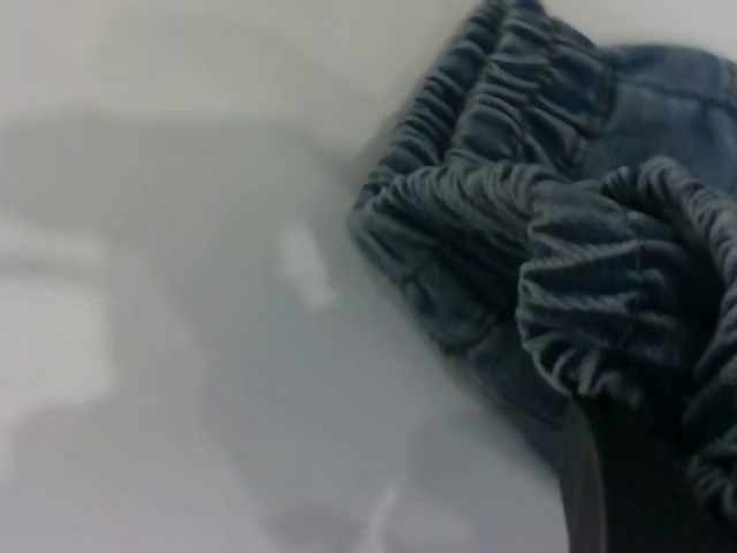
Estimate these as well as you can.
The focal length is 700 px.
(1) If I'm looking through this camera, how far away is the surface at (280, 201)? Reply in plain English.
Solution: 196mm.
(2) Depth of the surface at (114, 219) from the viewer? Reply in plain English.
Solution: 177mm or so.
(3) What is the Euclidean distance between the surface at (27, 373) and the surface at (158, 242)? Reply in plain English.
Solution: roughly 43mm
